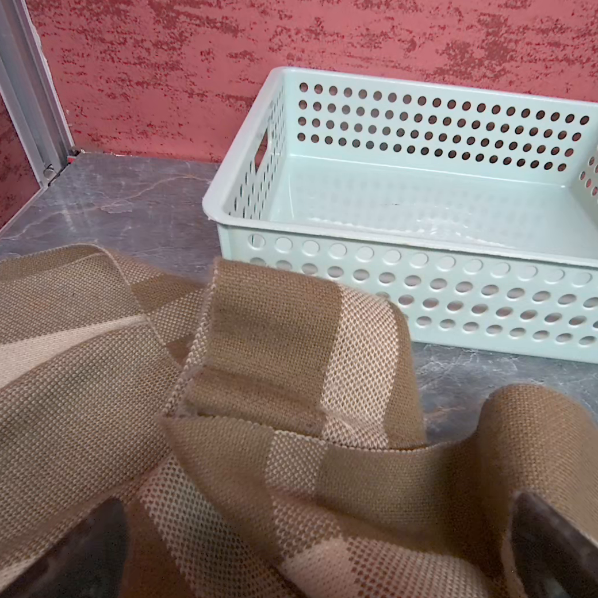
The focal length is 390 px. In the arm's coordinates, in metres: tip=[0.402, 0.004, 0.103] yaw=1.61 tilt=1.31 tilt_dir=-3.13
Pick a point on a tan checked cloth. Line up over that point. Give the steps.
Tan checked cloth: at (34, 396)
Where the gripper would land: (309, 563)
Offset right in the picture: about -0.147 m
Offset up in the picture: about 0.084 m
Picture right, in the arm's axes = (cos(yaw), sin(yaw)) = (cos(1.61), sin(1.61)) = (-0.039, 0.999)
Picture up, in the arm's axes = (-sin(yaw), cos(yaw)) = (-0.999, -0.039)
Move = offset right * picture right + offset up * picture up = -0.147 * (-0.039, 0.999) + 0.084 * (-0.999, -0.039) = (-0.078, -0.150) m
New position = tip + move = (0.402, 0.004) + (-0.078, -0.150) = (0.324, -0.146) m
Distance to move = sqrt((-0.078)^2 + (-0.150)^2) = 0.169 m
Lined up already (within 0.02 m)? 0.169 >= 0.02, so no
